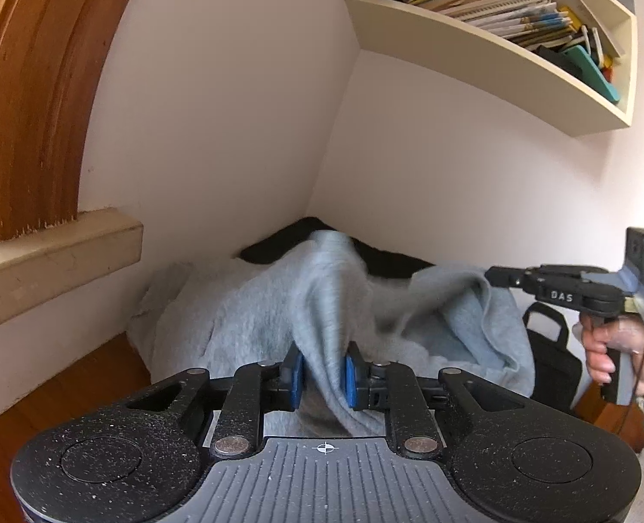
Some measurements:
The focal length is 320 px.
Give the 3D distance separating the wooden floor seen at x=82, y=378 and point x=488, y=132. 0.753 metres.
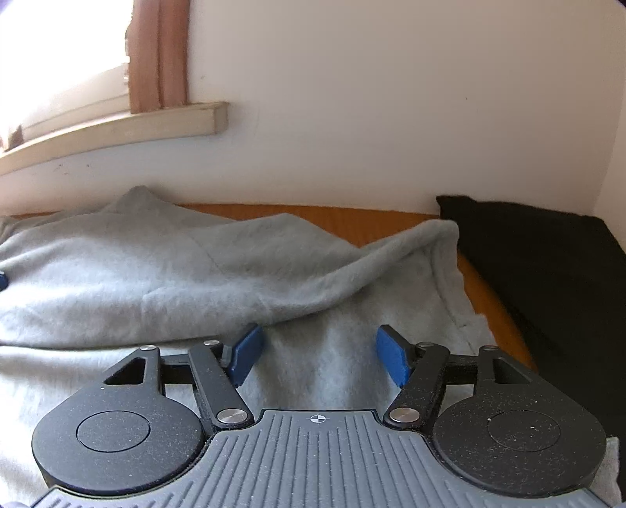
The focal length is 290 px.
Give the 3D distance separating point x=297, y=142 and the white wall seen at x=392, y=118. 0.098 metres.
